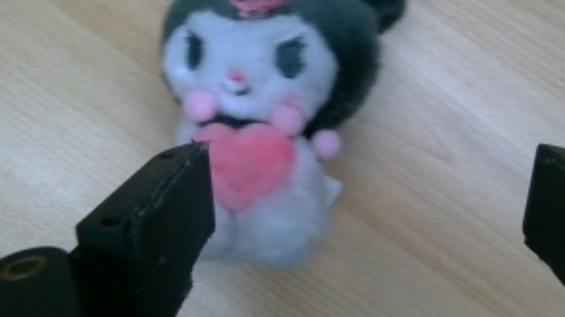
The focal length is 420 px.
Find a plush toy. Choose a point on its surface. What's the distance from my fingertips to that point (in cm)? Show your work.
Where the fingertips would meet: at (366, 175), depth: about 11.2 cm
Plush toy: at (285, 6), depth: about 12.7 cm
Forward = object depth - fingertip depth = 12.7 - 11.2 = 1.5 cm
Right of the fingertips: about -2.3 cm
Down from the fingertips: about -5.0 cm
Total distance = sqrt(forward^2 + right^2 + down^2) = sqrt(1.5^2 + (-2.3)^2 + (-5.0)^2) = 5.7 cm
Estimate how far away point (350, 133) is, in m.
0.172
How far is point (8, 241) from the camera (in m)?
0.154
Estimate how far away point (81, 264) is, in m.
0.064
